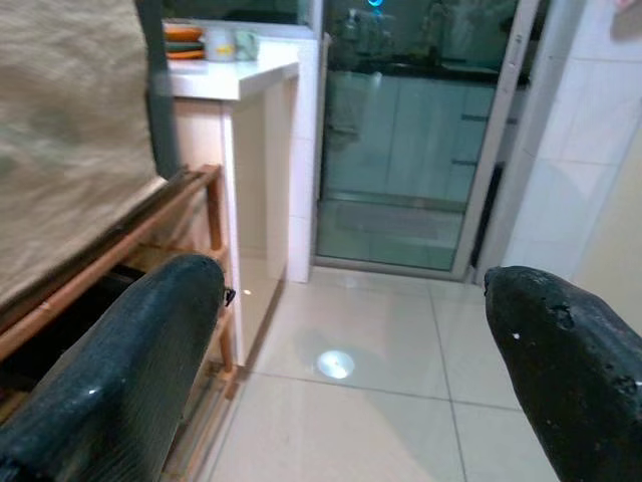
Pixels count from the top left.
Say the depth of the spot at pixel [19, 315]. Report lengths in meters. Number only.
0.38
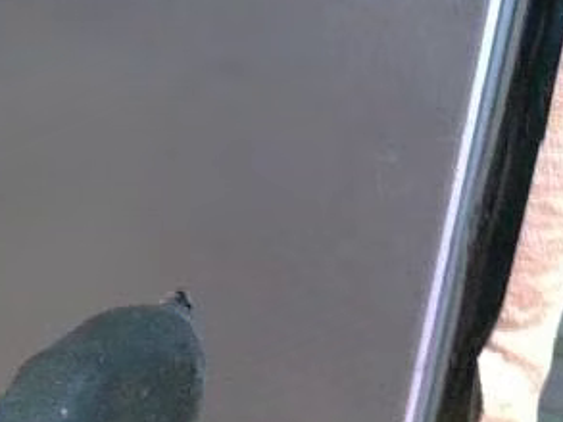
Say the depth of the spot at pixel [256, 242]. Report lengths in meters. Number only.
0.28
